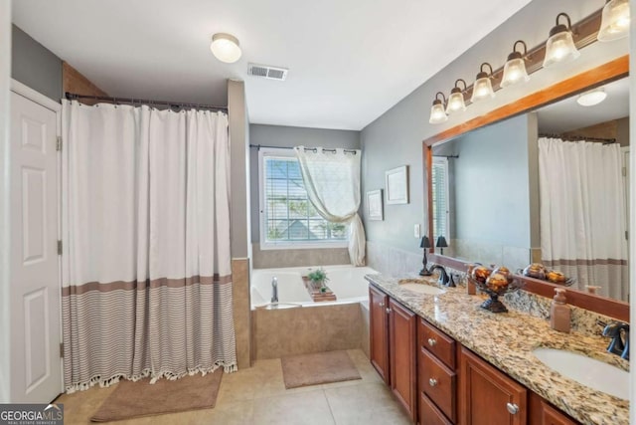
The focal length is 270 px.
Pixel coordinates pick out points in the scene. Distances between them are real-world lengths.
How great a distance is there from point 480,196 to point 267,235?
8.59 ft

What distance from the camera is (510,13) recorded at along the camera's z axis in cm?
154

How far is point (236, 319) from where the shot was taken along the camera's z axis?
2355 mm

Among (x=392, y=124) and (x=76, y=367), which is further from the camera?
(x=392, y=124)

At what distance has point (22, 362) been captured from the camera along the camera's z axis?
5.57 ft

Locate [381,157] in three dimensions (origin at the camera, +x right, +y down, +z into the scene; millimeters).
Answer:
(770, -667, 3277)

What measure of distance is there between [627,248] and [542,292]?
41 centimetres

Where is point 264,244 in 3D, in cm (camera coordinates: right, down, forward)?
(-72, 43, 366)

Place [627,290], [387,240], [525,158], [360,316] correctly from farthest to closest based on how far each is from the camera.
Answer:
[387,240] > [360,316] > [525,158] > [627,290]

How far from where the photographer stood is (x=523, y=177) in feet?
5.04

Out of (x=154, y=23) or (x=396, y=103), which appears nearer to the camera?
(x=154, y=23)

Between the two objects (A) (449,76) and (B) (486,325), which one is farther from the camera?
(A) (449,76)

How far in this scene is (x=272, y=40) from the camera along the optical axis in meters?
1.81

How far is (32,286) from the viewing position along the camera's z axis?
1.79 m

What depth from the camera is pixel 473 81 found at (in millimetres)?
1846

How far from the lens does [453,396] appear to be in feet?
4.14

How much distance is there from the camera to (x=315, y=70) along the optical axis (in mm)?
2197

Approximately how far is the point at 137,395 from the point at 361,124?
11.7ft

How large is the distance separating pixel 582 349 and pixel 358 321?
183 centimetres

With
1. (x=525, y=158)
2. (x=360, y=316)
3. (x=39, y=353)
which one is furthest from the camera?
(x=360, y=316)

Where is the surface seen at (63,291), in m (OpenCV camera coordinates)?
(-1.93, 0.60, 2.04)

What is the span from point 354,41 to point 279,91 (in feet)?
3.19

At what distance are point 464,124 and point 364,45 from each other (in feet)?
2.98
